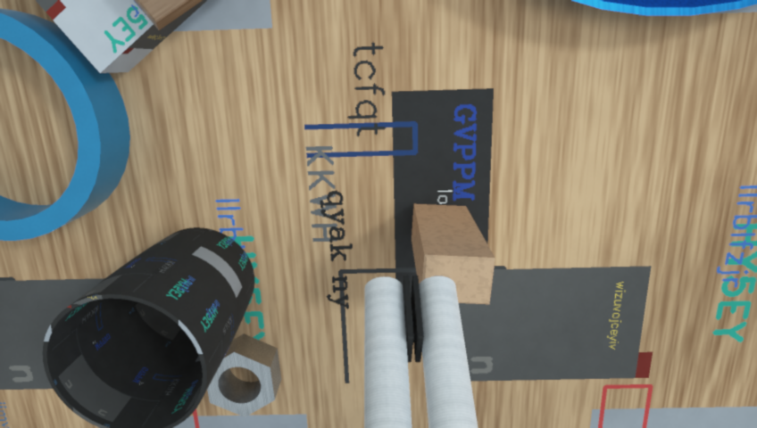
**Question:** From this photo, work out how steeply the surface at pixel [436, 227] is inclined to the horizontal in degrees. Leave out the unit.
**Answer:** 90

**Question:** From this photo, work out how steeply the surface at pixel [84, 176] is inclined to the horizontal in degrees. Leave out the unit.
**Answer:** 0

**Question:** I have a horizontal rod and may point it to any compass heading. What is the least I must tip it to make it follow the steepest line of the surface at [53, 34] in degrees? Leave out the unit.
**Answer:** 90

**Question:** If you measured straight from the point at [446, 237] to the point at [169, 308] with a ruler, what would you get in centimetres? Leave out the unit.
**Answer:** 10

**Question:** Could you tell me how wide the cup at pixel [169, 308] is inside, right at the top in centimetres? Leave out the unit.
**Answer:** 5

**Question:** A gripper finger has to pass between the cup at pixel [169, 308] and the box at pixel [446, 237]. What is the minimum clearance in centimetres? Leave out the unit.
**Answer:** 8

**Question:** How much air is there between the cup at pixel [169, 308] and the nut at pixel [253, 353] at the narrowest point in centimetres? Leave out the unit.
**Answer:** 1

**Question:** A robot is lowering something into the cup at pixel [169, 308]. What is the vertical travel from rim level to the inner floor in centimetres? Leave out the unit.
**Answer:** 7

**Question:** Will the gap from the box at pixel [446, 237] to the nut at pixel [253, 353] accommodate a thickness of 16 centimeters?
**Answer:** no

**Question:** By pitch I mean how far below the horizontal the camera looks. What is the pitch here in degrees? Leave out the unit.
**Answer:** 73

